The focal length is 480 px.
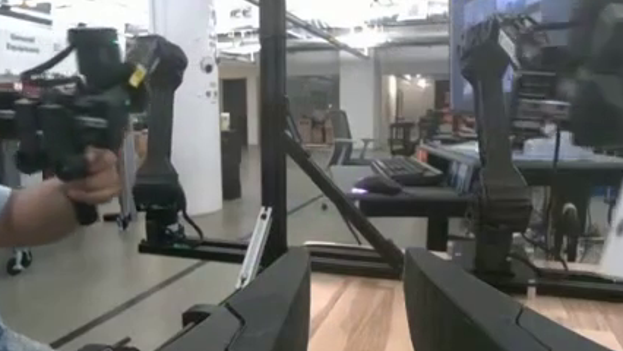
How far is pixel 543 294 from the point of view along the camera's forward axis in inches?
27.96

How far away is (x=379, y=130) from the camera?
515.5 centimetres

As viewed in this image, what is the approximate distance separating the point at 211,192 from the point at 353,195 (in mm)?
3628

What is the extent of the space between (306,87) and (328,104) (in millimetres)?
301

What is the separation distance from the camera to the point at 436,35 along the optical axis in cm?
517.4

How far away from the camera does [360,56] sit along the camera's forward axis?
5176 mm

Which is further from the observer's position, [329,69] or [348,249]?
[329,69]

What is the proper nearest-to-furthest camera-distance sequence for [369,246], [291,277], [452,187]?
[291,277], [369,246], [452,187]

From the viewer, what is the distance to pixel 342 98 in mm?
5162

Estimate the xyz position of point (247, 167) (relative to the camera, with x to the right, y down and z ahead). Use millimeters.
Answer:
(-720, -92, 5430)

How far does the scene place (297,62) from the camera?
16.903 ft

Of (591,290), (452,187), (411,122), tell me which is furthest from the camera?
(411,122)

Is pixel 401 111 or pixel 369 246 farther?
pixel 401 111

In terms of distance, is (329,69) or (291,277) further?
(329,69)

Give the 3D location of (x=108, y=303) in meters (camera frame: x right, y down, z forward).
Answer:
(-1.166, 0.736, 2.730)

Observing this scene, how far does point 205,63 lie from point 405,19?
7.283 feet

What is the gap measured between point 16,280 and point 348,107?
3428mm

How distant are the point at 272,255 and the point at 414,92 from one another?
4.548m

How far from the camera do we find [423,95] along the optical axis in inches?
200.96

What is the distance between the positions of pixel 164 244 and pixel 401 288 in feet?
1.499

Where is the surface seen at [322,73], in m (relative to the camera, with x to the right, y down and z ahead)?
(0.120, -1.095, 5.157)

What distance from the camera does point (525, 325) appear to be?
69mm

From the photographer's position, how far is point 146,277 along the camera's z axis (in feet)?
10.284
